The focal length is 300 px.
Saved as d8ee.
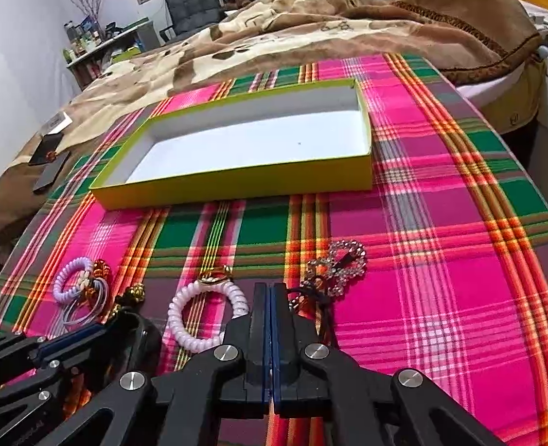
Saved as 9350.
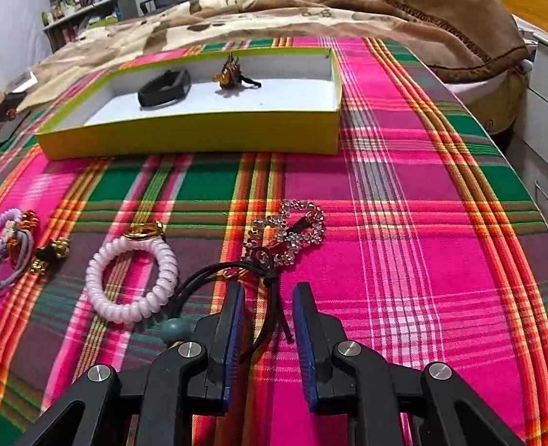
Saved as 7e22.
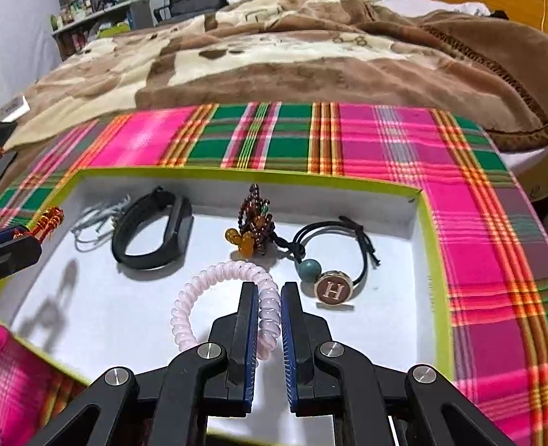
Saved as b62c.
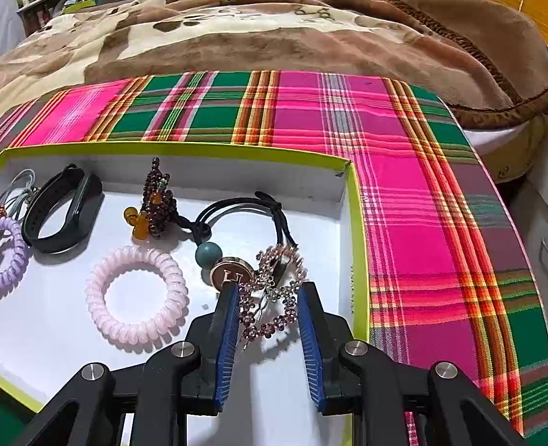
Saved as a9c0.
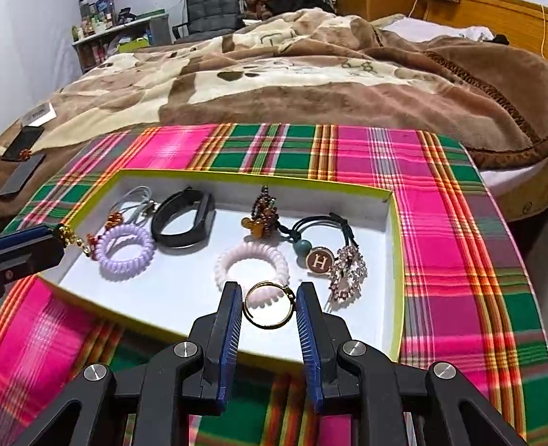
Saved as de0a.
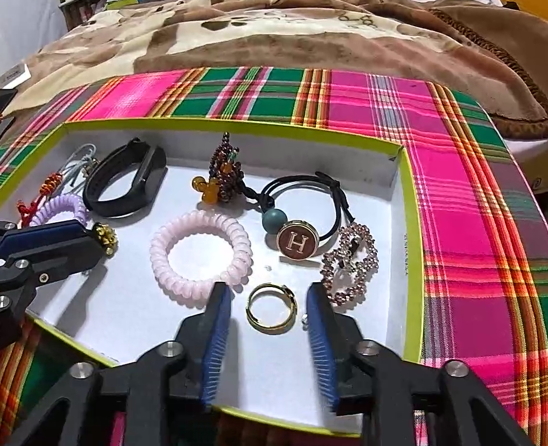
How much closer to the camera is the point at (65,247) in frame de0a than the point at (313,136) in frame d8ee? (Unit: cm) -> 16.5 centimetres
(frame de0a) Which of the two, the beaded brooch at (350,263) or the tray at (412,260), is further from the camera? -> the beaded brooch
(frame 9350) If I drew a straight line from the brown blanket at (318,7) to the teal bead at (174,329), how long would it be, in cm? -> 117.8 centimetres
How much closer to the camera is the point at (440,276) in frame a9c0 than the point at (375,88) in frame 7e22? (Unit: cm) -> 28.0 centimetres
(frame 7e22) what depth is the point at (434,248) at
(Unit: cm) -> 14.6 centimetres
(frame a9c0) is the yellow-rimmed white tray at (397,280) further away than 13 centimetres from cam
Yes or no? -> yes
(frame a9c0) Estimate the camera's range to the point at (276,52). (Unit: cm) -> 95.4 centimetres
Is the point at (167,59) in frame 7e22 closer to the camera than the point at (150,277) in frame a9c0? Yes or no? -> no
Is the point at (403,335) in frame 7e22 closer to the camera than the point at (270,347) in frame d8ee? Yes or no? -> no
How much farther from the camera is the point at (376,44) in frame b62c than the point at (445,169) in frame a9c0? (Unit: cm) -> 20.4 centimetres
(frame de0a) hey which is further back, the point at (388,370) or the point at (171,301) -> the point at (171,301)
